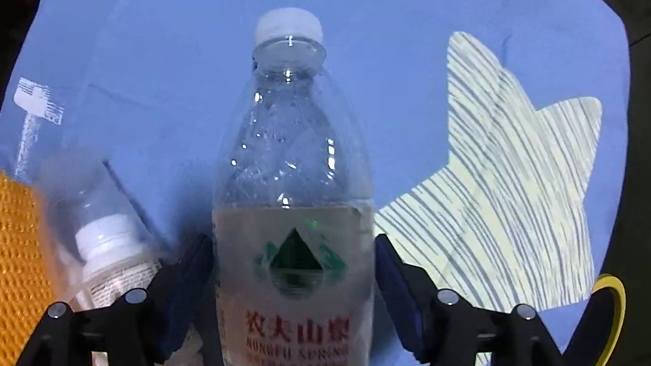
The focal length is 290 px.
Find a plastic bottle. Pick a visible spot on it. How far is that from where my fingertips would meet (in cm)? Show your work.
Where the fingertips would meet: at (293, 247), depth ≈ 12.9 cm
Plastic bottle: at (293, 188), depth ≈ 9.2 cm
Forward = object depth - fingertip depth = 9.2 - 12.9 = -3.7 cm
Right of the fingertips ≈ 0.0 cm
Down from the fingertips ≈ -3.0 cm
Distance = sqrt(forward^2 + right^2 + down^2) = sqrt((-3.7)^2 + 0.0^2 + (-3.0)^2) = 4.8 cm
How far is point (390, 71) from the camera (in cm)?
14.5
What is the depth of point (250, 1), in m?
0.158
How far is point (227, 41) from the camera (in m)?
0.159
